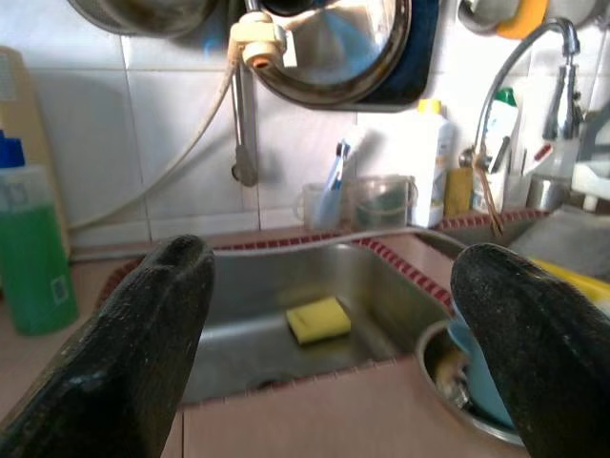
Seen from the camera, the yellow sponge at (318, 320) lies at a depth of 63.9cm.
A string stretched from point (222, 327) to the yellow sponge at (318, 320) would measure 15.9cm.
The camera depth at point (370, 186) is 62.6cm.
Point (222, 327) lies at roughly 62.9cm from the camera.
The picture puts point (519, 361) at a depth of 7.5cm.
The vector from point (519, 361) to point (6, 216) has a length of 41.7cm.
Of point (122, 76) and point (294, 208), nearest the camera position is point (122, 76).
